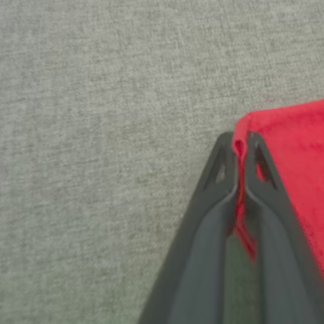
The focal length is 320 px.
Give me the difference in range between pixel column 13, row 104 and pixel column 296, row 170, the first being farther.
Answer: 2.7 centimetres.
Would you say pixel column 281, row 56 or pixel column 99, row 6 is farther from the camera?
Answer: Pixel column 99, row 6.
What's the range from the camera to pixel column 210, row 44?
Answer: 11.5 centimetres.
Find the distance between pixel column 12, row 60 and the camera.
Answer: 12.8 centimetres.
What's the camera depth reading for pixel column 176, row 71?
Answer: 11.4 centimetres.
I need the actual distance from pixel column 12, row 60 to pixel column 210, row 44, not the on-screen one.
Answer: 7.4 centimetres.
